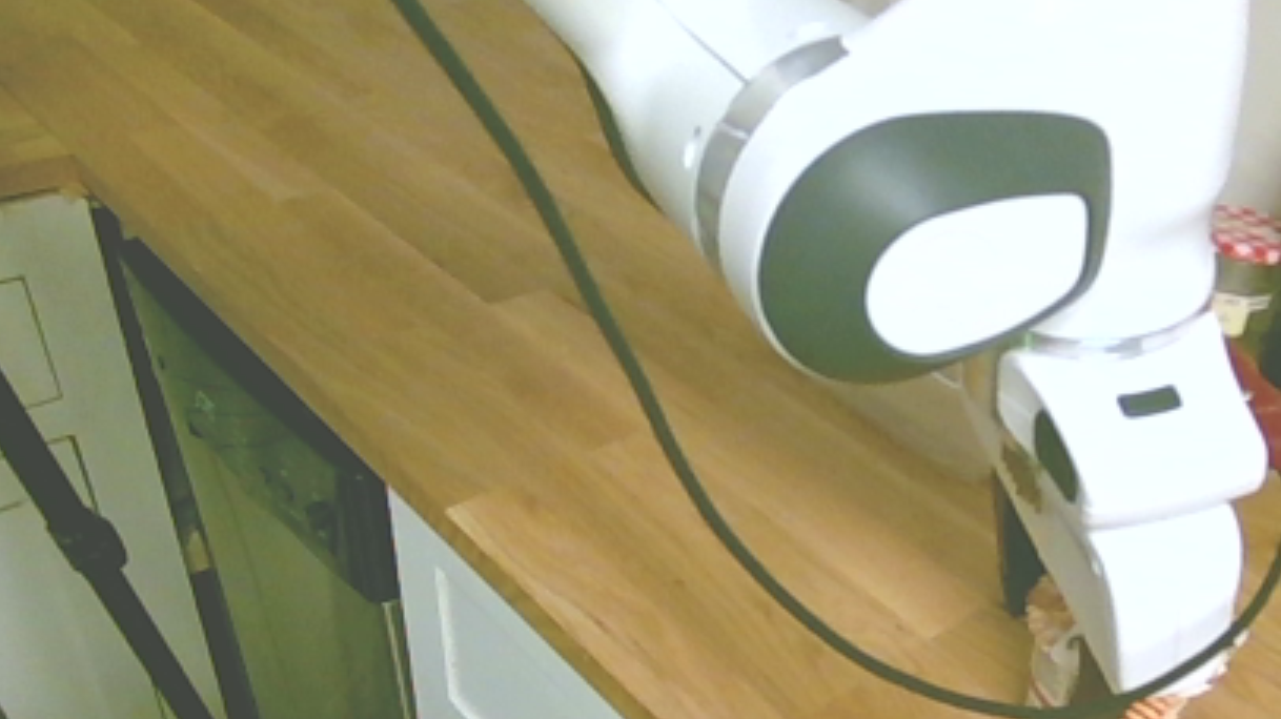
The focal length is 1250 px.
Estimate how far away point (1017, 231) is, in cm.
35.0
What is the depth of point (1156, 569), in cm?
42.0
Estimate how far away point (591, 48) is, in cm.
40.4
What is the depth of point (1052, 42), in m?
0.348
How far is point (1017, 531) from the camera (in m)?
0.585
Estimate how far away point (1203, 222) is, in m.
0.406
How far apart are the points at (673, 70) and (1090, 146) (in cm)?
14.0
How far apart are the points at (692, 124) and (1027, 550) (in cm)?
28.4
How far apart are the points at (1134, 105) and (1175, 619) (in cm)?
17.3
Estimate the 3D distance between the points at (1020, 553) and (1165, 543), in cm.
17.7
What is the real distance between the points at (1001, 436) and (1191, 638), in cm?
14.2
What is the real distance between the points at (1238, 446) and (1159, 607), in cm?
6.1
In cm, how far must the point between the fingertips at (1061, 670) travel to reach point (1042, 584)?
4.4
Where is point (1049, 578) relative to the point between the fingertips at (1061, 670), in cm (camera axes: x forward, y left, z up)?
1.6, 0.3, 4.3
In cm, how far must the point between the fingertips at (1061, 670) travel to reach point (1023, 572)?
5.0
